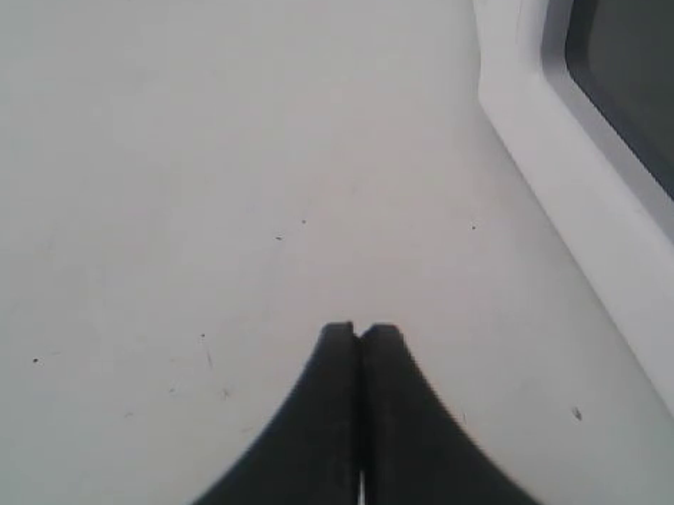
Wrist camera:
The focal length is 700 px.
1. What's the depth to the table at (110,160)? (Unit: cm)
36.2 centimetres
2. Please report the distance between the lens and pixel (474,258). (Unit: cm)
30.5 centimetres
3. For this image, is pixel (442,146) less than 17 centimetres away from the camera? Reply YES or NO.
NO
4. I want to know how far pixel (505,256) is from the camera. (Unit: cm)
30.5 centimetres
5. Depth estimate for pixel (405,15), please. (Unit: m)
0.453 metres
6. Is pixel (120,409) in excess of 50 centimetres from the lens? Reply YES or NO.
NO
